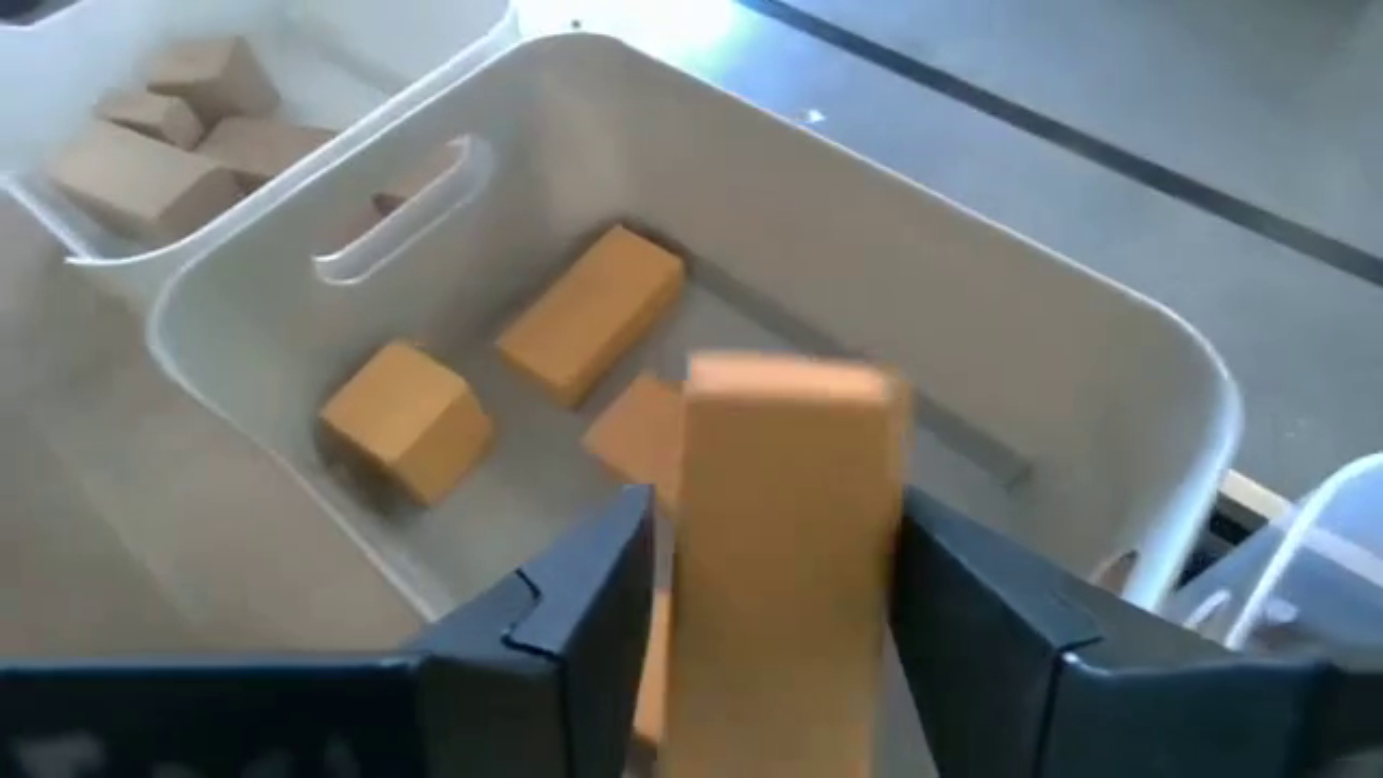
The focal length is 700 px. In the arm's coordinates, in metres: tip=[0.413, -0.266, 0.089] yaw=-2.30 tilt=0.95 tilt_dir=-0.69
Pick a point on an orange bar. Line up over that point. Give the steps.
Orange bar: at (789, 539)
Spot straight below the gripper: (773, 510)
Error right in the image ≈ 0.001 m
Error up in the image ≈ -0.011 m
Image right, in the arm's axes = (cos(yaw), sin(yaw)) = (cos(-2.30), sin(-2.30)) = (-0.666, -0.746)
Image up, in the arm's axes = (-sin(yaw), cos(yaw)) = (0.746, -0.666)
Move = error right · image right + error up · image up = 0.001 · (-0.666, -0.746) + (-0.011) · (0.746, -0.666) = (-0.009, 0.007) m
Target = tip + move = (0.413, -0.266) + (-0.009, 0.007) = (0.404, -0.259) m
Distance to move = √((-0.009)² + 0.007²) = 0.011 m
Lined up already (within 0.02 m)? 0.011 < 0.02, so yes
